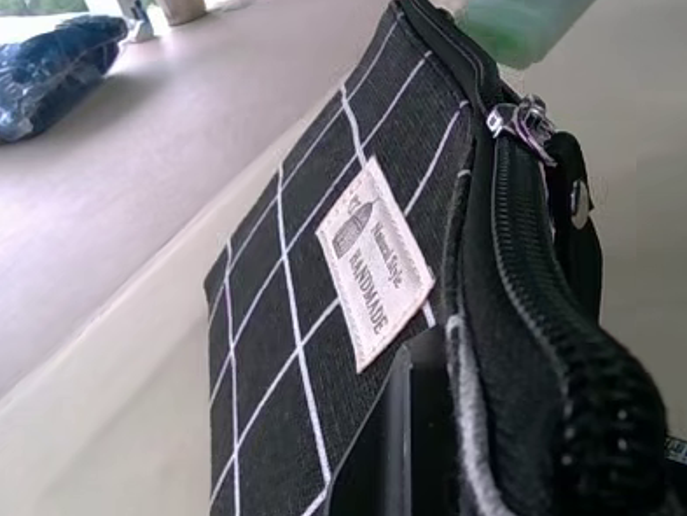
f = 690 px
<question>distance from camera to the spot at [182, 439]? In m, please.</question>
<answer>Around 0.182 m.</answer>
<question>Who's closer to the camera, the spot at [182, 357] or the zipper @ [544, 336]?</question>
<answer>The zipper @ [544, 336] is in front.</answer>
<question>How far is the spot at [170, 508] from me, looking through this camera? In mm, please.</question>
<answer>Maybe 164 mm.</answer>
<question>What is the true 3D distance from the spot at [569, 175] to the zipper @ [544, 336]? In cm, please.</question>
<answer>Roughly 4.3 cm in a straight line.</answer>
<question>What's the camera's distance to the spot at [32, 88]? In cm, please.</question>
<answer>Close to 44.4 cm.</answer>
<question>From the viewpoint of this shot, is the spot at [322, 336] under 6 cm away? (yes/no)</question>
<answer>no</answer>
